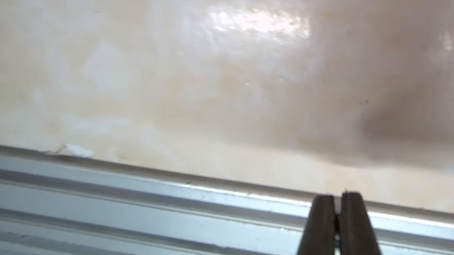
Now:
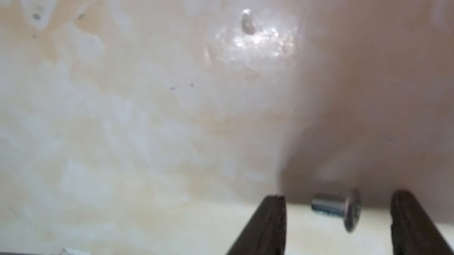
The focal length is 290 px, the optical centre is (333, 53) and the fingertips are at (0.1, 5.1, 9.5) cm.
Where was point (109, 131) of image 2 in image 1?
[155, 11]
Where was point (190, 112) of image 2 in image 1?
[245, 0]
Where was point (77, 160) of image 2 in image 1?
[110, 41]
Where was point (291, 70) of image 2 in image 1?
out of view
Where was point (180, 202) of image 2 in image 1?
[207, 99]
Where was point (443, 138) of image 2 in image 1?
out of view
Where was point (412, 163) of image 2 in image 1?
[440, 75]
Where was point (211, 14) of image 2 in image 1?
out of view
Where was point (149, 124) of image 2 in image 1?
[199, 8]
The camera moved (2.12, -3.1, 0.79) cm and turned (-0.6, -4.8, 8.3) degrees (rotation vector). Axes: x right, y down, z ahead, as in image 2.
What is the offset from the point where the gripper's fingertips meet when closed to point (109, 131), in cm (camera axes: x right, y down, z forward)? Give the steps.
In image 1: (155, 11)
Lens distortion: small, but non-square pixels can throw off triangulation
Estimated depth: about 9.9 cm
Right of the camera: about -7.6 cm
Down from the camera: about 2.5 cm
From the fingertips = (right, down, depth) - fingertips = (-7.6, 2.5, 9.9) - (0.1, 5.1, 9.5) = (-7.7, -2.6, 0.4) cm
Between the fingers? no
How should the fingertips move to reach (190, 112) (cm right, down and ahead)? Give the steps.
In image 1: (245, 0)
Lens distortion: small
Corrected for the turn = (245, 0) rotated by (0.6, 4.8, -8.3) degrees = (264, 9)
Disparity in y = 9 - 112 = -103 px
Pixels from centre = 9 - 53 = -44 px
Depth = (focal length * move down - pixels from centre * move ahead) / disparity = (290 * (-3.1) - (-44) * 0.79) / (-103) = (-899 - (-34.76)) / (-103) = -864.24 / (-103) = 8.4 cm
Right of the camera = (x - centre x) * depth / focal length = (190 - 333) * 8.4 / 290 = -4.1 cm
Down from the camera = (y - centre y) * depth / focal length = (112 - 53) * 8.4 / 290 = 1.7 cm
From the fingertips = (right, down, depth) - fingertips = (-4.1, 1.7, 8.4) - (0.1, 5.1, 9.5) = (-4.2, -3.4, -1.1) cm
Between the fingers? no
